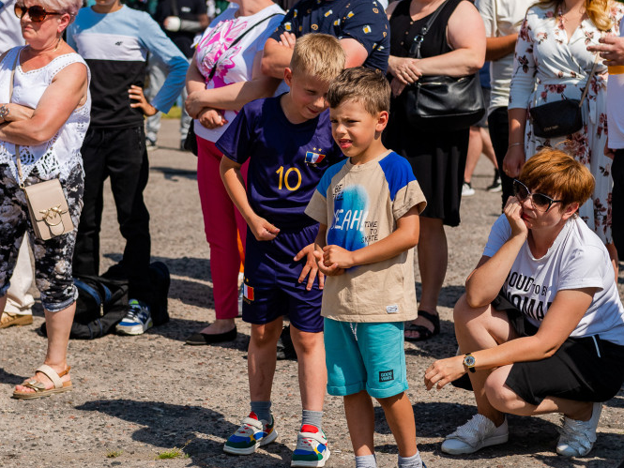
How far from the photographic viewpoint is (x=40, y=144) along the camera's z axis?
199 inches

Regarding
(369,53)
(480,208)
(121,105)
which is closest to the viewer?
(369,53)

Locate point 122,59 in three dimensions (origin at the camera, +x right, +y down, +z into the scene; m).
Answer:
(-1.12, -1.03, 6.34)

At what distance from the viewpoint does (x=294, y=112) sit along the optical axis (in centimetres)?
436

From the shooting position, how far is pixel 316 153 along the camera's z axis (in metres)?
4.36

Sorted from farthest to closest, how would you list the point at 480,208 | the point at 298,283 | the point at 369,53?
the point at 480,208
the point at 369,53
the point at 298,283

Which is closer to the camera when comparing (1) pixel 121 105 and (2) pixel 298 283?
(2) pixel 298 283

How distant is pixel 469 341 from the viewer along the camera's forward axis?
174 inches

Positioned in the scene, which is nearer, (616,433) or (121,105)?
(616,433)

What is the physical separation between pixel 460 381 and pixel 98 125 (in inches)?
111

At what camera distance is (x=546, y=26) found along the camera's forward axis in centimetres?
561

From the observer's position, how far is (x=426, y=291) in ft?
20.2

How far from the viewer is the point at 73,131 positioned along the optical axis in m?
5.18

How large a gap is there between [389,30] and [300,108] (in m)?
1.26

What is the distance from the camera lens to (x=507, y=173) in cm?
582

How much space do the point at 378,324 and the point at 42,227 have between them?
1883mm

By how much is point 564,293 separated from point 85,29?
3.47 m

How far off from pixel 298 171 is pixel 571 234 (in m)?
1.13

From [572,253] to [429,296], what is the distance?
1.94m

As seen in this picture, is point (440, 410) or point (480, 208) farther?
point (480, 208)

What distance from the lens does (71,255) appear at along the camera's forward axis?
16.9 ft

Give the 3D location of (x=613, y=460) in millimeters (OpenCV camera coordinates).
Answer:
(1225, 920, 4366)

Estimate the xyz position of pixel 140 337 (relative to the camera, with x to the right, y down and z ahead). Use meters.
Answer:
(-1.00, 0.60, 6.20)
